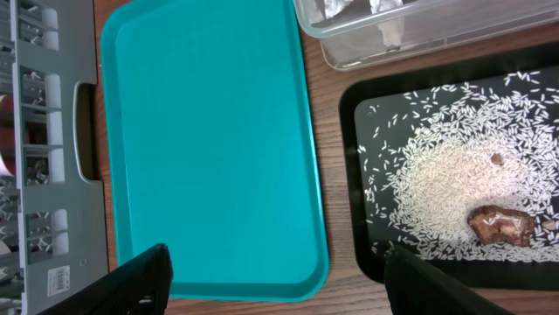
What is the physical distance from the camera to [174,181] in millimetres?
385

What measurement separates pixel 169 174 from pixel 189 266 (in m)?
0.125

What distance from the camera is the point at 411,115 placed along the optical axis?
282 mm

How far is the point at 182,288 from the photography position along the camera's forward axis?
370 millimetres

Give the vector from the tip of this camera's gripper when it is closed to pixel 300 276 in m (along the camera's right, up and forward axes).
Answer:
(0.026, -0.101, 0.223)

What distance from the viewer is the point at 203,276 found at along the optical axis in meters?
0.365

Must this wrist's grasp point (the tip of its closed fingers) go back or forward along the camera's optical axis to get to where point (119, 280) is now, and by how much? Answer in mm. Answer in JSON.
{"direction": "back", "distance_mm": 28}

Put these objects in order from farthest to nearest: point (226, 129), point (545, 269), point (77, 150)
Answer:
point (77, 150), point (226, 129), point (545, 269)

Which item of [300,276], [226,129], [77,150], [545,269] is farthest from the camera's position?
[77,150]

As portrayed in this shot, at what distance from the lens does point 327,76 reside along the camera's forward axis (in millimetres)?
314

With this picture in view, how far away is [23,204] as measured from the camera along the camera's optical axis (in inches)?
13.48

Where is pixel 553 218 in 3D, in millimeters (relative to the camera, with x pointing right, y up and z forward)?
(235, -53, 239)

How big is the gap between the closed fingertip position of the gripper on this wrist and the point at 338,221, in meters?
0.223

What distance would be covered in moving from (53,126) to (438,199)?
48.6 cm

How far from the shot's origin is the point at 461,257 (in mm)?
263

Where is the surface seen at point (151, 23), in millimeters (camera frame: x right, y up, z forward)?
(-181, 192, 407)

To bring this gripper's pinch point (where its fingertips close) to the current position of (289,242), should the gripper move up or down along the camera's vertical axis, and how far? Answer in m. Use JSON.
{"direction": "down", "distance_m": 0.064}

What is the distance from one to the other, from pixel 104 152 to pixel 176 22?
0.741ft

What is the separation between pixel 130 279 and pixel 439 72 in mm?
288

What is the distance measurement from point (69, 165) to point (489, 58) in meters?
0.509

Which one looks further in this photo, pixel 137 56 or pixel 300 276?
pixel 137 56

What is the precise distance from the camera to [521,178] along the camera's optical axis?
24.7 centimetres

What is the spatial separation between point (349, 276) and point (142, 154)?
318 mm

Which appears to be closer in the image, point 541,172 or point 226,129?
point 541,172

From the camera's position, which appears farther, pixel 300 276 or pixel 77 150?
pixel 77 150

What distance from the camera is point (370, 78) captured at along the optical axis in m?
0.275

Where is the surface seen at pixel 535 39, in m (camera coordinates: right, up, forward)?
(0.227, 0.102, 0.247)
